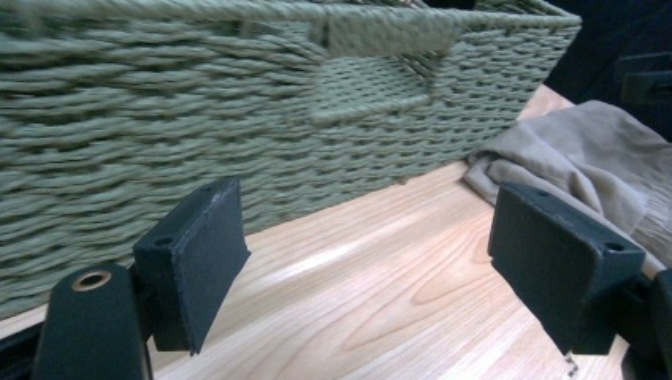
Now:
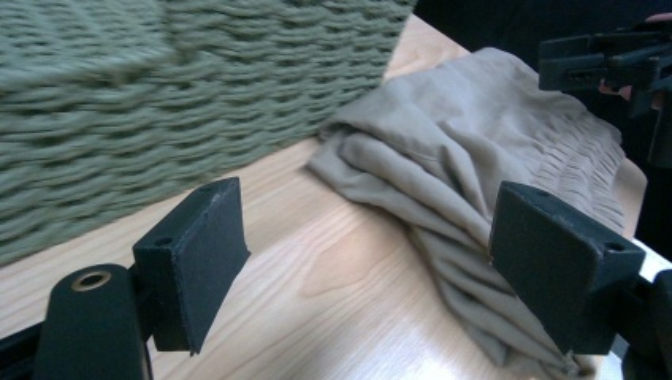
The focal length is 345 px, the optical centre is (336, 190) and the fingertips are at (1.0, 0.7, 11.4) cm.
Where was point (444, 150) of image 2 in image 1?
[573, 175]
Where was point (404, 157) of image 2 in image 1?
[541, 178]
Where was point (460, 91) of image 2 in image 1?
[573, 135]
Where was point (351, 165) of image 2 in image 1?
[495, 182]
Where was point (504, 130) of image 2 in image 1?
[615, 168]
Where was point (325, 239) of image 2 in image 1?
[482, 230]
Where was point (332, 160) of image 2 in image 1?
[482, 177]
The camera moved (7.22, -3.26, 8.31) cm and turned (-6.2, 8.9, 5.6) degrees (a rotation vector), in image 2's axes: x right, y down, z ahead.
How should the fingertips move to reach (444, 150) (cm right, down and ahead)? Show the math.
In image 1: (573, 175)
Lens distortion: small
Without the rotation = (573, 175) rotated by (6.2, -8.9, -5.6) degrees = (500, 121)
Shift in x = 500 - 444 = 56 px
Pixels from centre = 500 - 336 = 164 px
Depth = (focal length · move right - pixels from centre · move ahead) / shift = (345 · 7.22 - 164 · 8.31) / 56 = (2490.9 - 1362.84) / 56 = 1128.06 / 56 = 20.1 cm
Right of the camera = (x - centre x) · depth / focal length = (444 - 336) · 20.1 / 345 = 6.3 cm
Down from the camera = (y - centre y) · depth / focal length = (150 - 190) · 20.1 / 345 = -2.3 cm
From the fingertips = (right, down, depth) - fingertips = (6.3, -2.3, 20.1) - (1.0, 0.7, 11.4) = (5.3, -3.0, 8.7) cm
Between the fingers? no
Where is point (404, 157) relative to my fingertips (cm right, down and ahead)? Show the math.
In image 1: (541, 178)
Lens distortion: small
Without the rotation = (541, 178) rotated by (6.2, -8.9, -5.6) degrees = (472, 126)
Shift in x = 472 - 404 = 68 px
Pixels from centre = 472 - 336 = 136 px
Depth = (focal length · move right - pixels from centre · move ahead) / shift = (345 · 7.22 - 136 · 8.31) / 68 = (2490.9 - 1130.16) / 68 = 1360.74 / 68 = 20.0 cm
Right of the camera = (x - centre x) · depth / focal length = (404 - 336) · 20.0 / 345 = 3.9 cm
Down from the camera = (y - centre y) · depth / focal length = (157 - 190) · 20.0 / 345 = -1.9 cm
From the fingertips = (right, down, depth) - fingertips = (3.9, -1.9, 20.0) - (1.0, 0.7, 11.4) = (2.9, -2.6, 8.6) cm
Between the fingers? no
